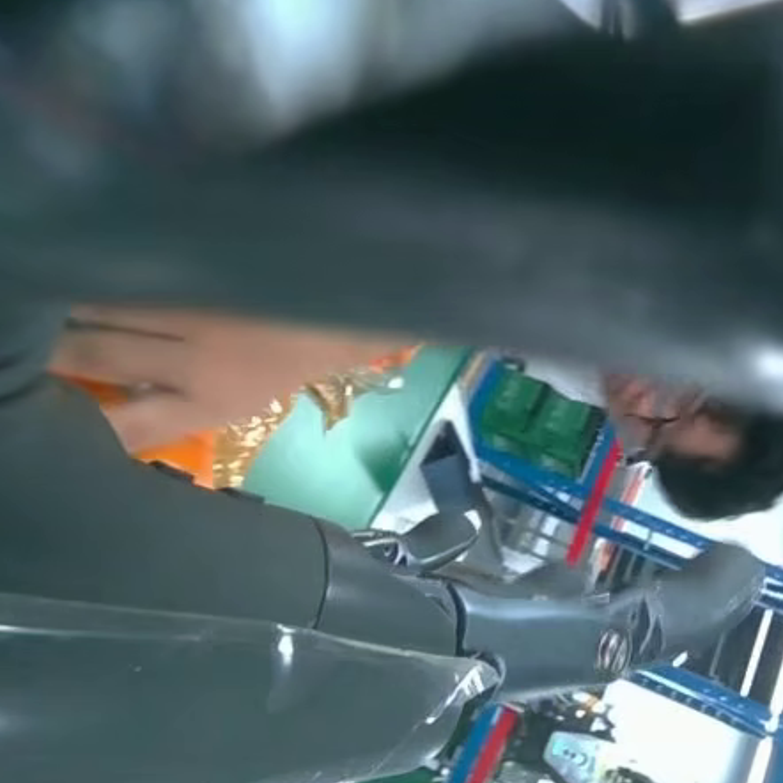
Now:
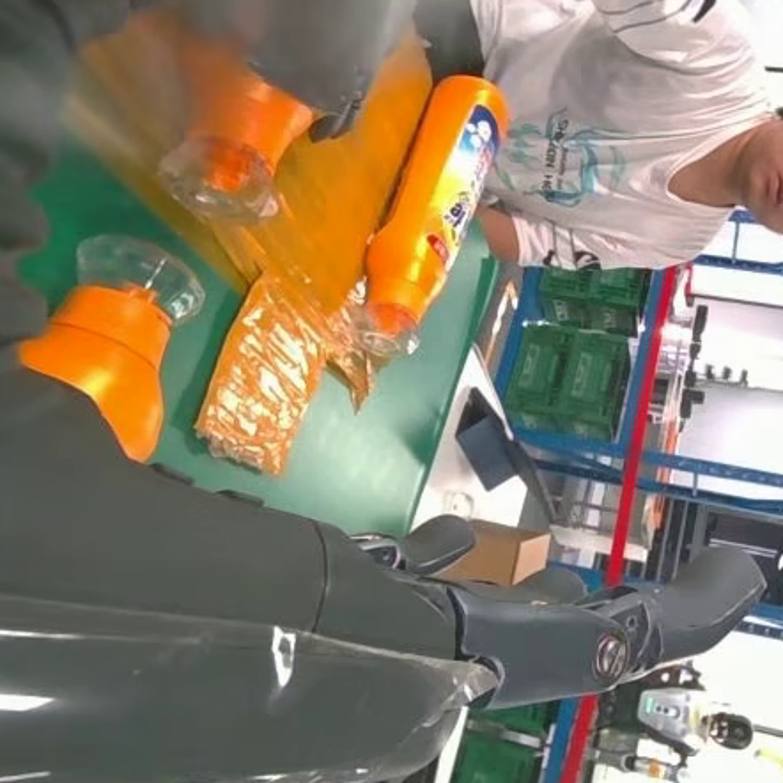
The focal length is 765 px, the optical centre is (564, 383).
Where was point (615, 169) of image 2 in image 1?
hidden
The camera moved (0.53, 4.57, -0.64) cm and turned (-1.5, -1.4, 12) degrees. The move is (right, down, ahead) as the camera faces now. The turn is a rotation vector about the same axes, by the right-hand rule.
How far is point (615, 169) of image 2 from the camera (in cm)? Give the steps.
Match in image 1: hidden, so can't triangulate
Depth by eye ≈ 91.4 cm
